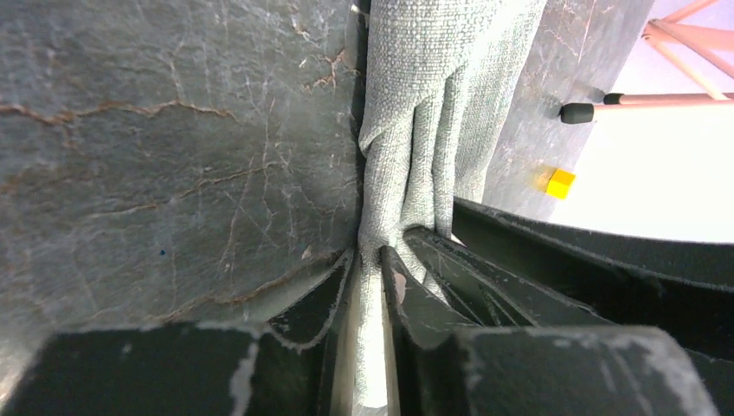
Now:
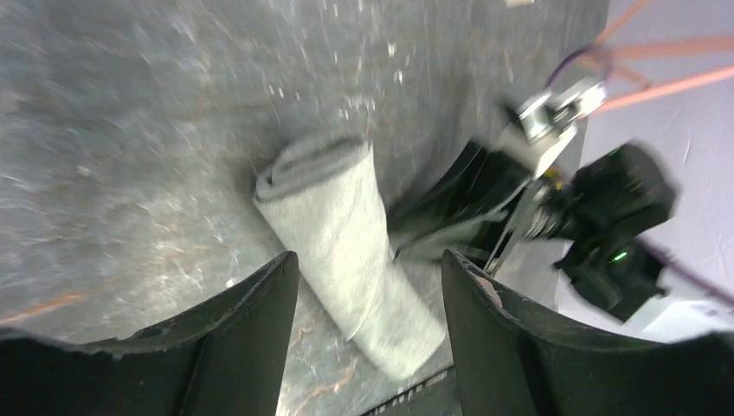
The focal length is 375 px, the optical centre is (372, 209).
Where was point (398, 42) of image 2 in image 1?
out of view
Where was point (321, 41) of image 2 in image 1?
out of view
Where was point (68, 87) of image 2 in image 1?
out of view
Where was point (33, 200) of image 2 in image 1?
out of view
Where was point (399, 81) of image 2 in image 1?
out of view
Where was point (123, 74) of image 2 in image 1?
out of view
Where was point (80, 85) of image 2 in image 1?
out of view
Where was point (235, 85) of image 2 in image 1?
out of view
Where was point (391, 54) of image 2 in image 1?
out of view
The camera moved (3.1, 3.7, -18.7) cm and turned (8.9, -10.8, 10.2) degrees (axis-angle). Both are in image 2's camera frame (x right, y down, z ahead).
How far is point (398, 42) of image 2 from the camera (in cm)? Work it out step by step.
In image 1: out of view, so can't triangulate
Estimated depth ≈ 32.4 cm
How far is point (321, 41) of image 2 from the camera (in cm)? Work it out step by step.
In image 1: out of view, so can't triangulate
Estimated depth ≈ 26.7 cm
